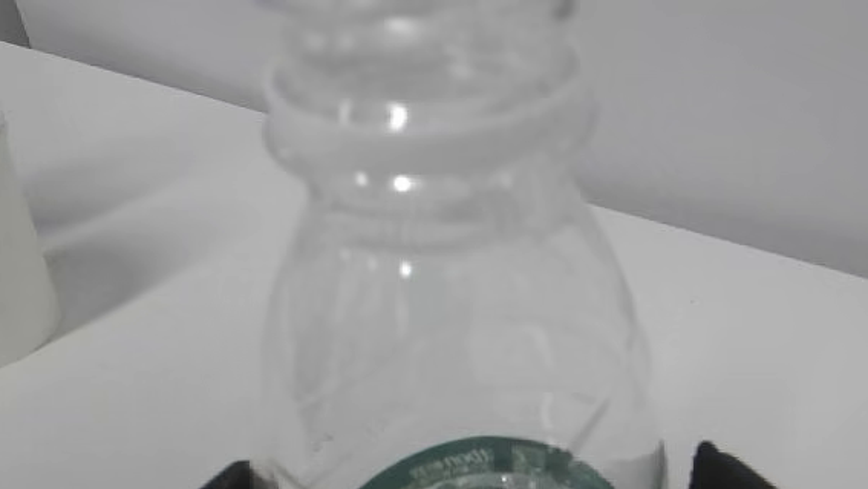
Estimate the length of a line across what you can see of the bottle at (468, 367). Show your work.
True size ≈ 15.4 cm
Opposite edges: (264, 367), (648, 367)
Size in the image = 648 - 264 = 384 px
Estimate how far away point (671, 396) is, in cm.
27.3
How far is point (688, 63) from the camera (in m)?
0.343
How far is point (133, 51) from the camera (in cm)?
61.5
